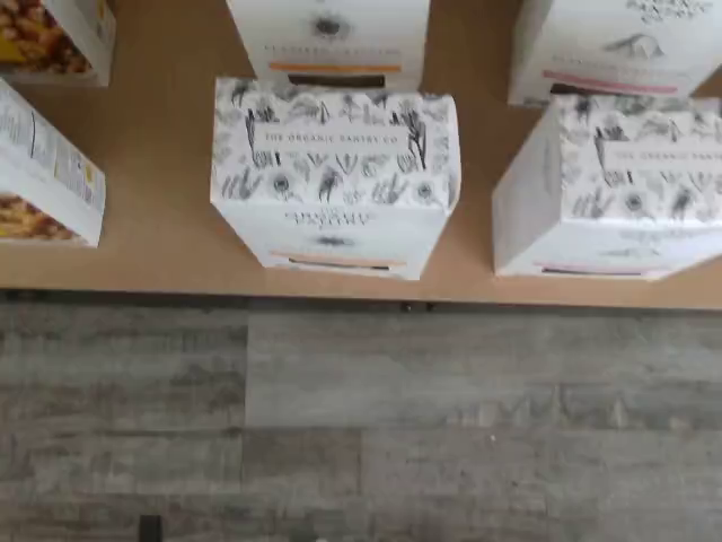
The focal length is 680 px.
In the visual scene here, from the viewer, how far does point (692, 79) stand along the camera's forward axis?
1.522 ft

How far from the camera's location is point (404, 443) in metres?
0.564

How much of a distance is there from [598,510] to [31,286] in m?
0.476

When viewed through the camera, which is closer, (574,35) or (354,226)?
(354,226)

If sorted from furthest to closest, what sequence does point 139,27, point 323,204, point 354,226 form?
1. point 139,27
2. point 354,226
3. point 323,204

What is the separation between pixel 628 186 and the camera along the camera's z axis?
1.118 ft

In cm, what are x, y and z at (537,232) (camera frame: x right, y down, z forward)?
(9.5, -2.9, 38.6)

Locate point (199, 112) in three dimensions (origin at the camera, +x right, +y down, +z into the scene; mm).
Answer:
(-135, -134, 537)

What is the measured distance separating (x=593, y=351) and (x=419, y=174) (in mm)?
315

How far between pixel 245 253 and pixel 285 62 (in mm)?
142

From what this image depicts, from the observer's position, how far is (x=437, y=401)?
57.1cm

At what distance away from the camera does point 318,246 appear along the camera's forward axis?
41.7 centimetres

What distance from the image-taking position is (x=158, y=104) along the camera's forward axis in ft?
1.764

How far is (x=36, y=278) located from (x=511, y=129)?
0.381m

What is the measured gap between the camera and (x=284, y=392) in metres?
0.572

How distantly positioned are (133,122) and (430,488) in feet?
1.231

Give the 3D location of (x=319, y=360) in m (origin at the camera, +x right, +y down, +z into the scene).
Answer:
(-0.043, 0.066, 0.577)

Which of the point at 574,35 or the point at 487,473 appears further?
the point at 487,473

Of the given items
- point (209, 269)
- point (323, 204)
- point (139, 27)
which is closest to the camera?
point (323, 204)

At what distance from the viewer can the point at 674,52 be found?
0.432 metres

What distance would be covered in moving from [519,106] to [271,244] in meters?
0.244

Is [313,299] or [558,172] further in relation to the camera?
[313,299]

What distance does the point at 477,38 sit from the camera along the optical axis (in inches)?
21.92
